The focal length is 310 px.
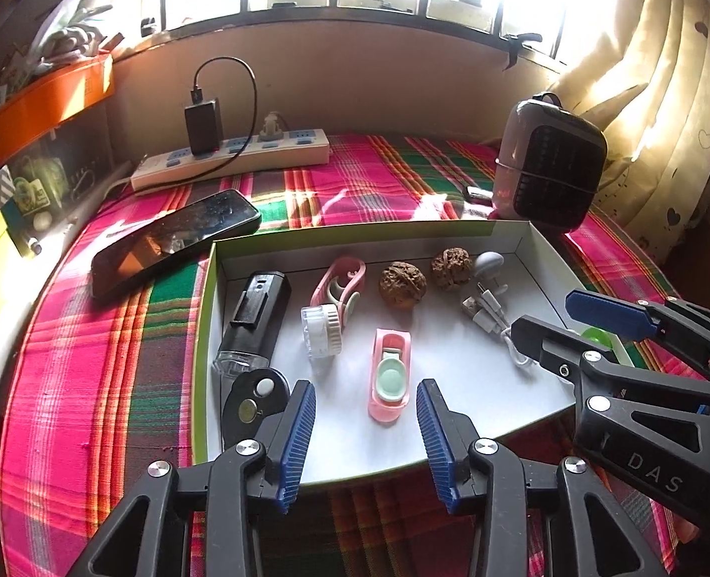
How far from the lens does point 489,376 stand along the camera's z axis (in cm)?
16.2

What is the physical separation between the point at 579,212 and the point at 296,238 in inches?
11.02

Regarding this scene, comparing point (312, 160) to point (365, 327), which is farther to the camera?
point (312, 160)

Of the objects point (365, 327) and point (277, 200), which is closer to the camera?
point (365, 327)

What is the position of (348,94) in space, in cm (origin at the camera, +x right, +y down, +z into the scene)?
(-1.3, -31.2, 42.3)

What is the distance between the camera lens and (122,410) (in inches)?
5.17

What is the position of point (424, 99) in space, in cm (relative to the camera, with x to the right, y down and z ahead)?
(11.3, -31.9, 43.6)

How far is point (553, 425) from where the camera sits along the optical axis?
0.139 metres

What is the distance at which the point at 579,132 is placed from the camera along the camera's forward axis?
0.202m

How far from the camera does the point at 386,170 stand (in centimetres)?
35.1

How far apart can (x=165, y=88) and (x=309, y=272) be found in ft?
1.474

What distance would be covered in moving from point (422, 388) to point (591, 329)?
142mm

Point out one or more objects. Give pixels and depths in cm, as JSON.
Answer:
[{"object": "black flashlight", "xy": [255, 320], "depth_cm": 15.2}, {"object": "pink clip", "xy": [390, 375], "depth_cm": 13.6}, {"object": "shallow box", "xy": [205, 320], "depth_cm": 14.5}, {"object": "phone", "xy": [175, 240], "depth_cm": 22.0}]

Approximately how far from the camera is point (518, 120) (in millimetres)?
220

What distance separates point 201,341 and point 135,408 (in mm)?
68

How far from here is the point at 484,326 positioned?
185 millimetres

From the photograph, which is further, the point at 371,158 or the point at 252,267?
the point at 371,158

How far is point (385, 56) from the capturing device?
1.255 ft
